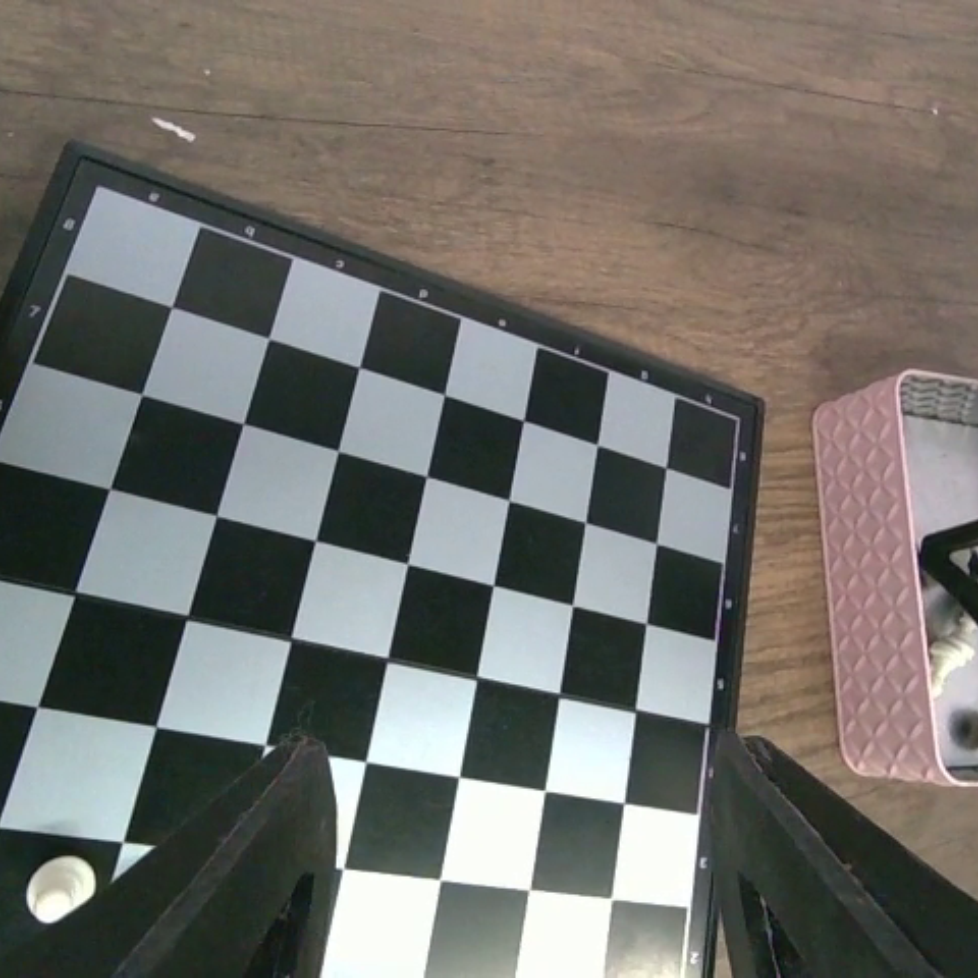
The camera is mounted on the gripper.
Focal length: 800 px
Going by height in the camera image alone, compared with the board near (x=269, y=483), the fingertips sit lower.
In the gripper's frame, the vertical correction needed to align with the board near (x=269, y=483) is 3.4 centimeters down.
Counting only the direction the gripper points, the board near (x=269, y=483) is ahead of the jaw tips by 16.4 centimeters.
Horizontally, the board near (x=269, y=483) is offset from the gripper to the left.
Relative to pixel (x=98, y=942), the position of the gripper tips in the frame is higher.
